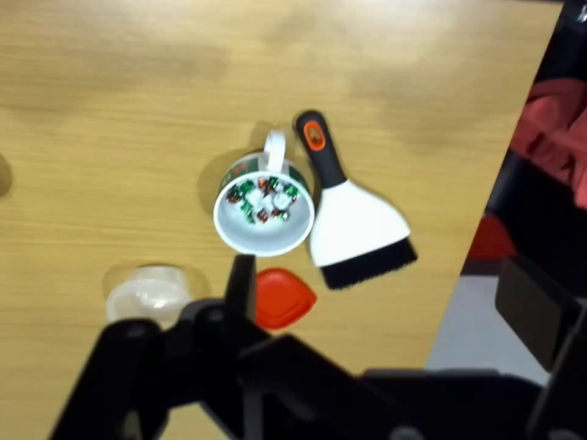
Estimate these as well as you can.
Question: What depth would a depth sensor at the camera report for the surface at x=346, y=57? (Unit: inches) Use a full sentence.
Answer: Relative to the camera, the surface at x=346, y=57 sits at a depth of 20.6 inches.

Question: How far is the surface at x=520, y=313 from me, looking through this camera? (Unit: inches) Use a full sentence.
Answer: The scene depth at the surface at x=520, y=313 is 5.7 inches.

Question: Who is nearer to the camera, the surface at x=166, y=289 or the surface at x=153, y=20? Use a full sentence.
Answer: Of the surface at x=166, y=289 and the surface at x=153, y=20, nearest the camera position is the surface at x=153, y=20.

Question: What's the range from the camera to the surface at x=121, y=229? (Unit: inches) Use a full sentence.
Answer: Along the camera's viewing axis, the surface at x=121, y=229 is 25.1 inches out.

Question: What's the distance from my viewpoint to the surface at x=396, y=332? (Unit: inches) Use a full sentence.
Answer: The image puts the surface at x=396, y=332 at a depth of 31.1 inches.

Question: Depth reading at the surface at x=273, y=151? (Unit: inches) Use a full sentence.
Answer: Relative to the camera, the surface at x=273, y=151 sits at a depth of 20.5 inches.

